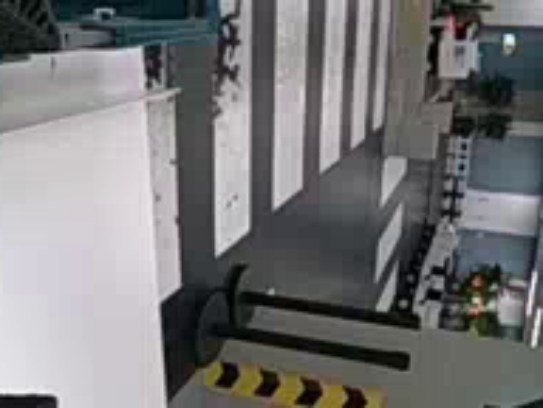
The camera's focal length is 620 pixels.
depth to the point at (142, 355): 0.67 m
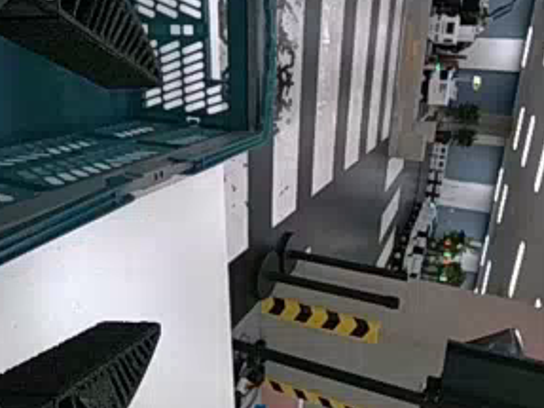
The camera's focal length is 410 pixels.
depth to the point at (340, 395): 2.69 m
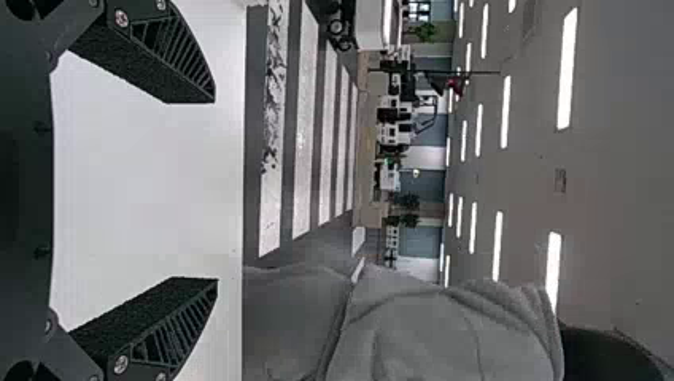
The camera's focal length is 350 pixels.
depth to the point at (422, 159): 10.16 m
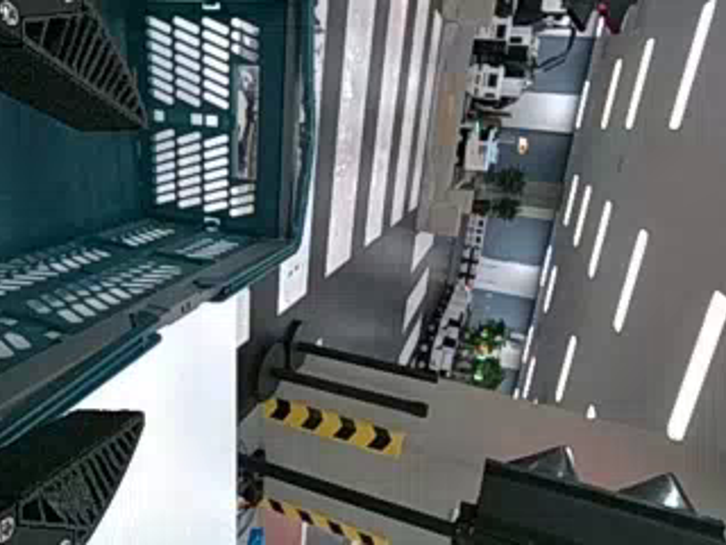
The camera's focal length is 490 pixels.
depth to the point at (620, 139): 8.13 m
